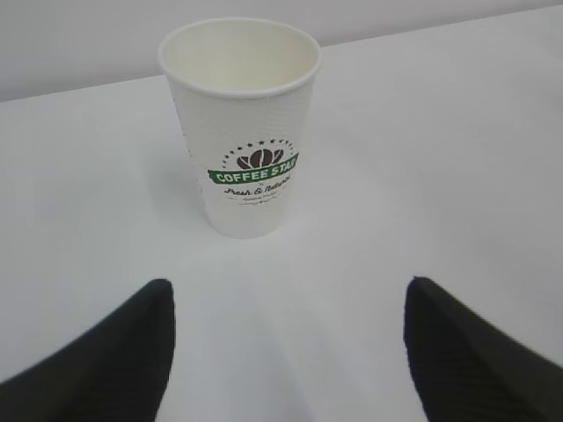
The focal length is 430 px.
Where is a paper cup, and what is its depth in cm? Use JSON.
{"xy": [242, 123], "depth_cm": 20.7}
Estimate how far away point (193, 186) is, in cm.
32.9
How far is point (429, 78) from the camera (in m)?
0.471
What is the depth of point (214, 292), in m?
0.259
